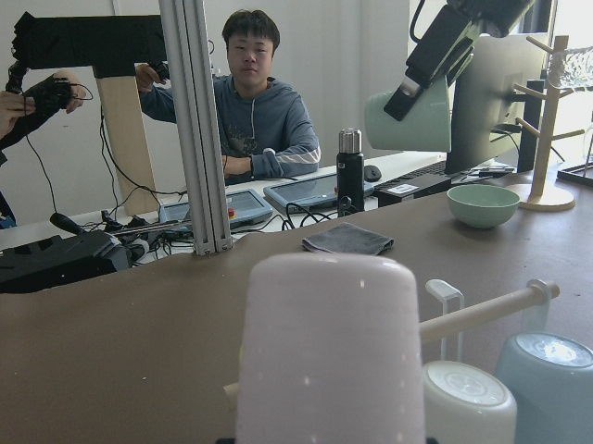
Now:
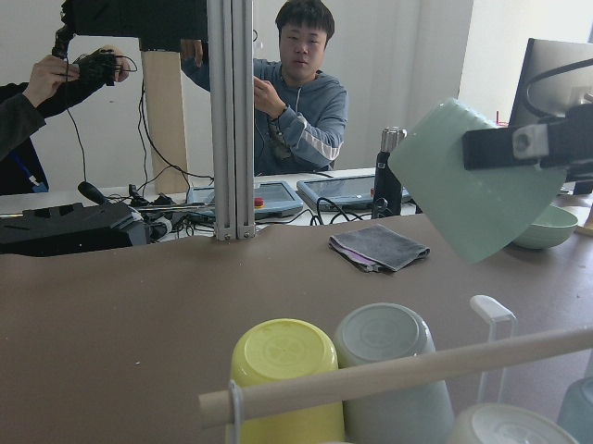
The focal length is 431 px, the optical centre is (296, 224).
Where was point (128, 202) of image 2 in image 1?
[102, 227]
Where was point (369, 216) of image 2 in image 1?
[335, 215]
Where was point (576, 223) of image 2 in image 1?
[519, 200]
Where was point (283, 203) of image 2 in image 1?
[253, 211]
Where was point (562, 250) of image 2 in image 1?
[510, 226]
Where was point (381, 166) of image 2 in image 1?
[341, 165]
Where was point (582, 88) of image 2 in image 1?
[514, 75]
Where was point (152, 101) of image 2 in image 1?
[112, 125]
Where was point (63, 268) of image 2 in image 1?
[55, 301]
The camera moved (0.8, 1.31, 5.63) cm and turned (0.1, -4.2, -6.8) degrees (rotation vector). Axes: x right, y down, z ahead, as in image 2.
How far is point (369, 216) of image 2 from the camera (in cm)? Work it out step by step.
Same point in image 1: (335, 215)
Lens distortion: small
With the camera's turn undone = (335, 215) rotated by (-0.1, 4.2, 6.8) degrees = (368, 222)
Disparity in y = 222 - 216 = 6 px, too small to triangulate
Depth by eye: about 112.9 cm
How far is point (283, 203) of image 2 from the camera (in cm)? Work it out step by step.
Same point in image 1: (253, 211)
Lens distortion: small
With the camera's turn undone = (253, 211) rotated by (-0.1, 4.2, 6.8) degrees = (286, 209)
Disparity in y = 209 - 203 = 6 px, too small to triangulate
Depth by eye: about 113.6 cm
